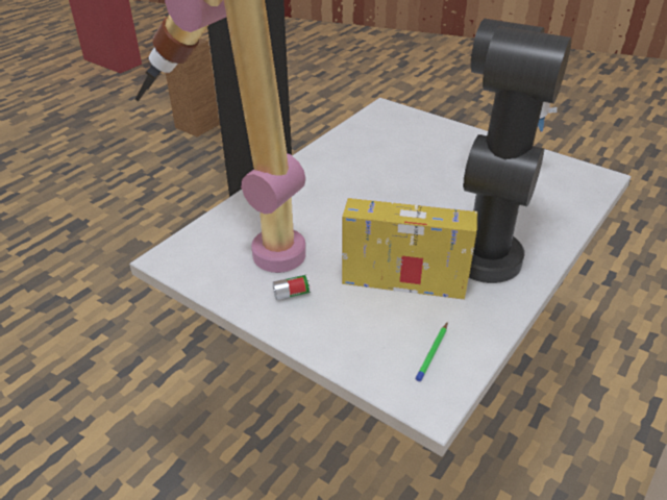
depth of point 426,327 1060 millimeters
What is the Euclidean distance between the pencil located at 431,353 and point 511,274? 240 millimeters
How far back from the lens is the pencil located at 431,353? 1002 millimeters
